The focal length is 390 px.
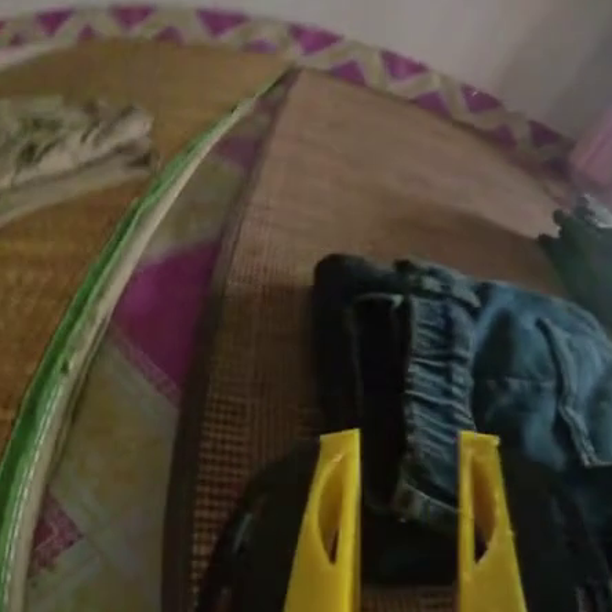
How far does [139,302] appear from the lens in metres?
0.331

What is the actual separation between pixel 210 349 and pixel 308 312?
9.4 centimetres

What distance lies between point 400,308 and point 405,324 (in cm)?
1.7

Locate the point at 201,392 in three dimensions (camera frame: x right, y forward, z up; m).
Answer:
(-0.073, 0.266, -0.055)

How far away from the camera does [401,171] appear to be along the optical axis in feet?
2.474

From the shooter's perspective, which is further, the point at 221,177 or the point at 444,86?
the point at 444,86

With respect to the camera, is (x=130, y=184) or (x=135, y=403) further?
(x=130, y=184)

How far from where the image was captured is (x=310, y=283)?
0.383 meters

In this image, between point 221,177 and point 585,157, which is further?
point 585,157

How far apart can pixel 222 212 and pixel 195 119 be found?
1.001 ft

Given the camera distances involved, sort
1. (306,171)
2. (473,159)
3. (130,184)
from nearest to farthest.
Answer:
(130,184) < (306,171) < (473,159)

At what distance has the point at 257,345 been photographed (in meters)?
0.307

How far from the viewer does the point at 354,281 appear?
318 millimetres

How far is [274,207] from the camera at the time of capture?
48.4cm

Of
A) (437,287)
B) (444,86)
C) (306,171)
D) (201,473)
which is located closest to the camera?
(201,473)

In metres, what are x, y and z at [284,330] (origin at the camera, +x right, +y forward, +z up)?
(-0.017, 0.326, -0.019)

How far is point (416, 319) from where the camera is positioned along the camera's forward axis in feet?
0.899

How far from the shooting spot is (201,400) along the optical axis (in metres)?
0.261

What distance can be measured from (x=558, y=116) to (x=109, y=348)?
2167mm

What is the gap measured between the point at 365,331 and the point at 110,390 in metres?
0.185

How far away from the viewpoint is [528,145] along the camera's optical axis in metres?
1.751

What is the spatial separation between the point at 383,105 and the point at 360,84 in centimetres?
35.1

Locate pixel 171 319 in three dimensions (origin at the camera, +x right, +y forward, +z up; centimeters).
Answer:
(-11.0, 32.3, -0.6)
